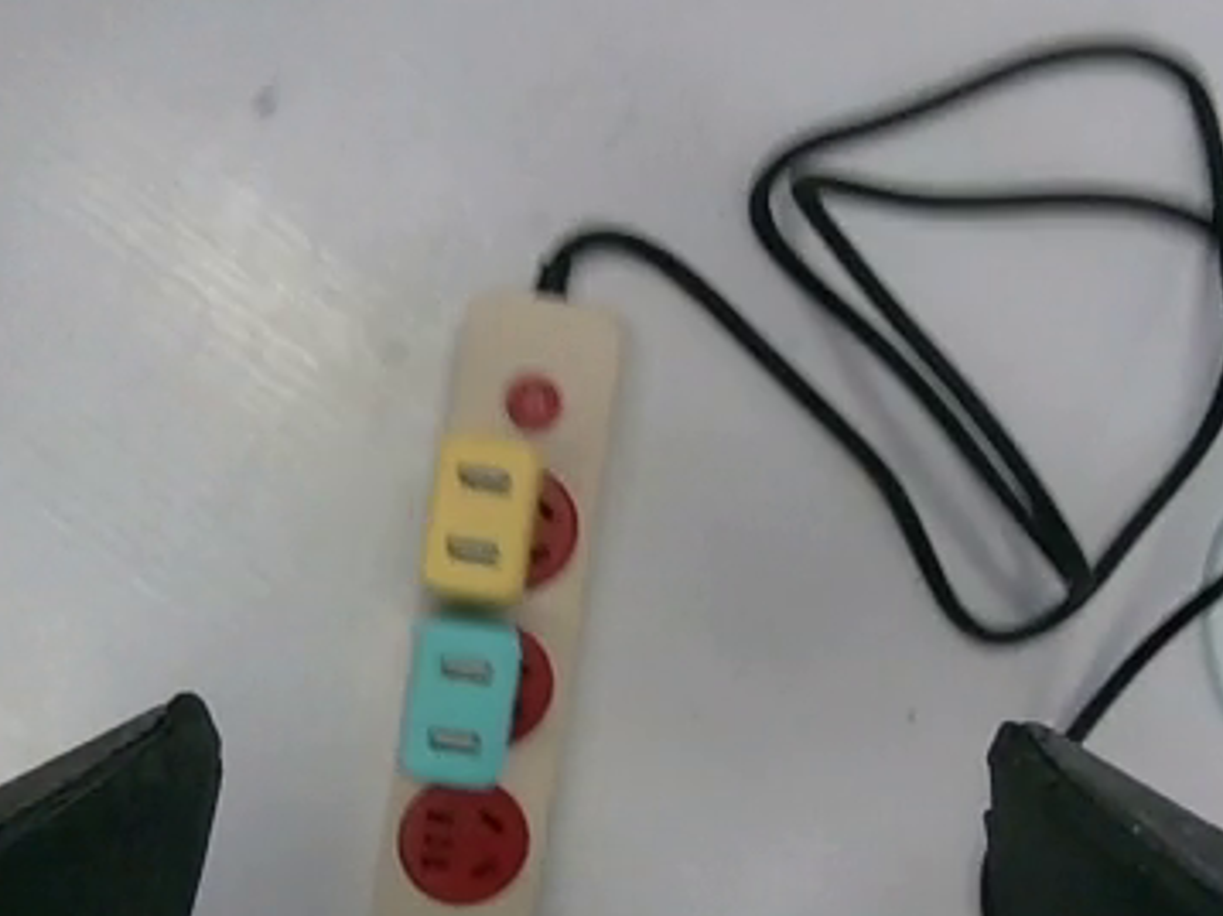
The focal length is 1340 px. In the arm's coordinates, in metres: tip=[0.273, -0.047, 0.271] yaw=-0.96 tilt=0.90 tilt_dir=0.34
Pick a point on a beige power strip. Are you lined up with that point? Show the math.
Beige power strip: pixel (534, 357)
Where the gripper would land if lowered straight down: (357, 623)
Offset right in the picture: about 0.046 m
Offset up in the picture: about 0.078 m
Picture right, in the arm's axes = (cos(yaw), sin(yaw)) = (cos(-0.96), sin(-0.96)) = (0.574, -0.819)
Picture up, in the arm's axes = (-sin(yaw), cos(yaw)) = (0.819, 0.574)
Move = offset right * picture right + offset up * picture up = 0.046 * (0.574, -0.819) + 0.078 * (0.819, 0.574) = (0.090, 0.007) m
New position = tip + move = (0.273, -0.047) + (0.090, 0.007) = (0.363, -0.040) m
Length of the move = sqrt(0.090^2 + 0.007^2) = 0.090 m
Lined up (within 0.02 m)? 0.090 >= 0.02, so no
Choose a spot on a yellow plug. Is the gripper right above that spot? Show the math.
Yellow plug: pixel (490, 476)
Where the gripper would land if lowered straight down: (357, 623)
Offset right in the picture: about 0.024 m
Offset up in the picture: about 0.040 m
Picture right, in the arm's axes = (cos(yaw), sin(yaw)) = (cos(-0.96), sin(-0.96)) = (0.574, -0.819)
Picture up, in the arm's axes = (-sin(yaw), cos(yaw)) = (0.819, 0.574)
Move = offset right * picture right + offset up * picture up = 0.024 * (0.574, -0.819) + 0.040 * (0.819, 0.574) = (0.047, 0.003) m
New position = tip + move = (0.273, -0.047) + (0.047, 0.003) = (0.320, -0.044) m
Length of the move = sqrt(0.047^2 + 0.003^2) = 0.047 m
Lined up (within 0.02 m)? 0.047 >= 0.02, so no
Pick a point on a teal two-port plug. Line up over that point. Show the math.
Teal two-port plug: pixel (466, 671)
Where the gripper would land if lowered straight down: (357, 623)
Offset right in the picture: about 0.019 m
Offset up in the picture: about -0.007 m
Picture right, in the arm's axes = (cos(yaw), sin(yaw)) = (cos(-0.96), sin(-0.96)) = (0.574, -0.819)
Picture up, in the arm's axes = (-sin(yaw), cos(yaw)) = (0.819, 0.574)
Move = offset right * picture right + offset up * picture up = 0.019 * (0.574, -0.819) + (-0.007) * (0.819, 0.574) = (0.005, -0.020) m
New position = tip + move = (0.273, -0.047) + (0.005, -0.020) = (0.278, -0.067) m
Length of the move = sqrt(0.005^2 + (-0.020)^2) = 0.021 m
Lined up before the move (within 0.02 m)? 0.021 >= 0.02, so no
